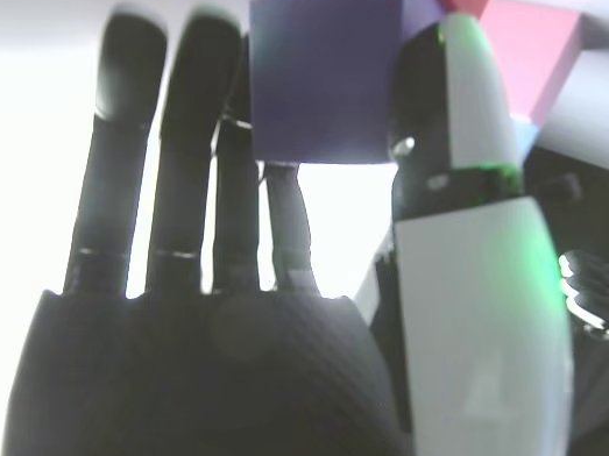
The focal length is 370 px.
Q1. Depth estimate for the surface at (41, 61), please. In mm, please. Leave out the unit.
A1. 204

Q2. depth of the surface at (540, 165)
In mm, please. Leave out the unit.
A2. 704

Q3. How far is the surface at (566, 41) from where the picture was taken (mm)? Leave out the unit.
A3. 221

